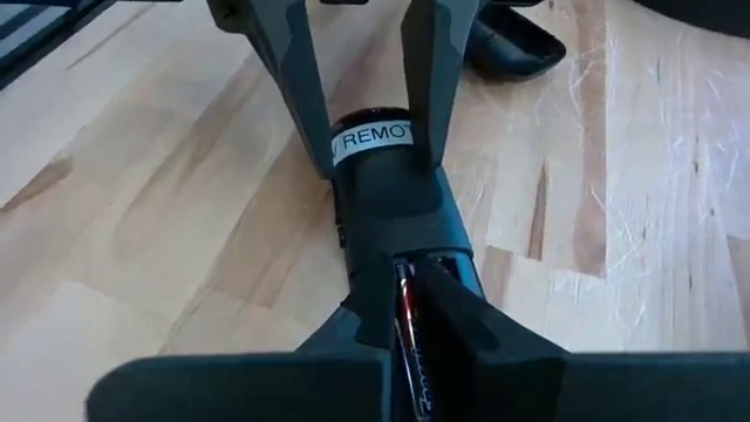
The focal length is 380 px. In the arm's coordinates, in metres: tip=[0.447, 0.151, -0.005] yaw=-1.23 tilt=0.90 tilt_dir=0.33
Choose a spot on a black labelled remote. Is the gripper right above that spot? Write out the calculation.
Black labelled remote: pixel (393, 192)
Spot straight below the gripper: (405, 295)
Error right in the picture ≈ -0.005 m
Error up in the picture ≈ 0.026 m
Picture right, in the arm's axes = (cos(yaw), sin(yaw)) = (cos(-1.23), sin(-1.23)) = (0.334, -0.942)
Picture up, in the arm's axes = (-sin(yaw), cos(yaw)) = (0.942, 0.334)
Move = error right · picture right + error up · picture up = -0.005 · (0.334, -0.942) + 0.026 · (0.942, 0.334) = (0.023, 0.013) m
Target = tip + move = (0.447, 0.151) + (0.023, 0.013) = (0.470, 0.164) m
Distance to move = √(0.023² + 0.013²) = 0.026 m
Lined up (within 0.02 m)? 0.026 ≥ 0.02, so no
